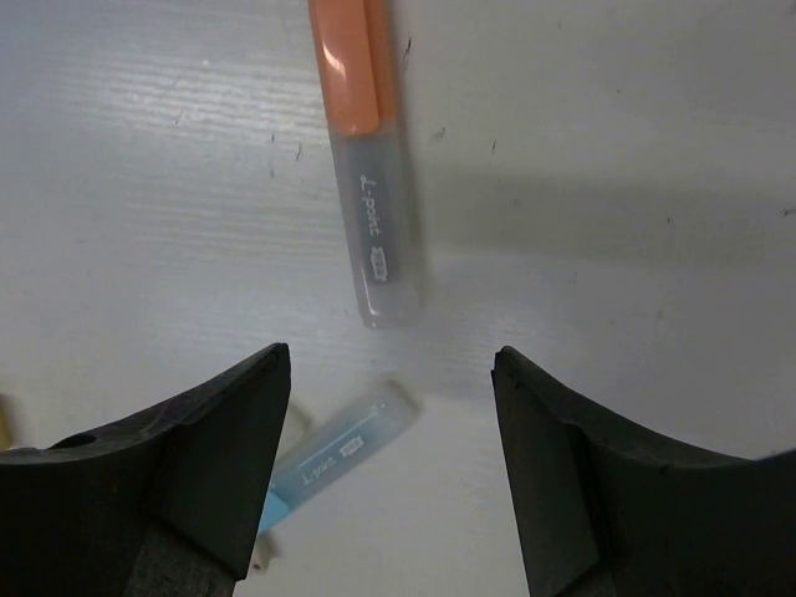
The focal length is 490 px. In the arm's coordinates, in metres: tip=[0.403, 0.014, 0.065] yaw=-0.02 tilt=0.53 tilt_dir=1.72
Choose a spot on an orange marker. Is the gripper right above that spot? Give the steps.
Orange marker: pixel (350, 27)
Going straight down, the gripper lands at: (406, 301)
Gap right in the picture ≈ -0.015 m
Gap up in the picture ≈ 0.096 m
Picture right, in the arm's axes = (cos(yaw), sin(yaw)) = (cos(-0.02), sin(-0.02)) = (1.000, -0.020)
Picture up, in the arm's axes = (-sin(yaw), cos(yaw)) = (0.020, 1.000)
Move = gap right * picture right + gap up * picture up = -0.015 * (1.000, -0.020) + 0.096 * (0.020, 1.000) = (-0.013, 0.096) m
New position = tip + move = (0.403, 0.014) + (-0.013, 0.096) = (0.390, 0.110) m
Length of the move = sqrt((-0.013)^2 + 0.096^2) = 0.097 m
Lined up (within 0.02 m)? 0.097 >= 0.02, so no
